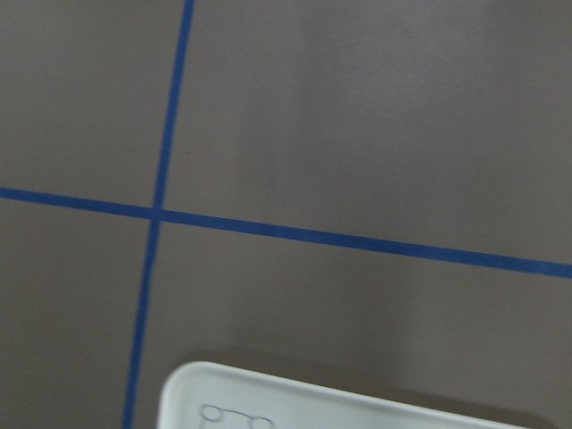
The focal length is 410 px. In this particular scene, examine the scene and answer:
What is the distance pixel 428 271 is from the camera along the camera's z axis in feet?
1.050

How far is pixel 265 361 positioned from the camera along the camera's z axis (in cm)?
33.4

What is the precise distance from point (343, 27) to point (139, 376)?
34.5 centimetres

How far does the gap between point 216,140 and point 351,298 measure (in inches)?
6.92

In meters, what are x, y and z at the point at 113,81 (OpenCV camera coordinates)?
(-0.161, -0.122, 0.384)

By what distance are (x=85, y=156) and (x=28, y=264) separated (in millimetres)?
113

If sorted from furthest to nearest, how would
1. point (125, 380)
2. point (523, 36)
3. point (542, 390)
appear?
1. point (125, 380)
2. point (523, 36)
3. point (542, 390)

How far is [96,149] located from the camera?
0.380 m

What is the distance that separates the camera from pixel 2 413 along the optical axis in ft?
1.214

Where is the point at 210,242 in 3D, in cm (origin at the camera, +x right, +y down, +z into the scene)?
(-6.5, 2.5, 35.2)

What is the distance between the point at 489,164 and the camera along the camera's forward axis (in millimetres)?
320

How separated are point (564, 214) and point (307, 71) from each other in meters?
0.230

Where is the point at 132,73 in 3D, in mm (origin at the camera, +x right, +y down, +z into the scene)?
(-142, -129, 382)

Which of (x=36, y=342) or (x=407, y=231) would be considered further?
(x=36, y=342)

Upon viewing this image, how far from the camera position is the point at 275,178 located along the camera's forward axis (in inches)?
13.71

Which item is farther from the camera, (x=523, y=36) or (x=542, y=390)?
(x=523, y=36)

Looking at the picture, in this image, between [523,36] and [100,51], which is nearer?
[523,36]

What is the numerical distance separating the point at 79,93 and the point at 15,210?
0.126 m

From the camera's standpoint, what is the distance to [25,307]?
377 millimetres

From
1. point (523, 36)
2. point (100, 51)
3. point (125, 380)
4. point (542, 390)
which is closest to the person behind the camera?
point (542, 390)

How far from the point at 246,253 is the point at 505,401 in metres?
0.225

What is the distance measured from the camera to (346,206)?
336 millimetres

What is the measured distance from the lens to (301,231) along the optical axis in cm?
34.0
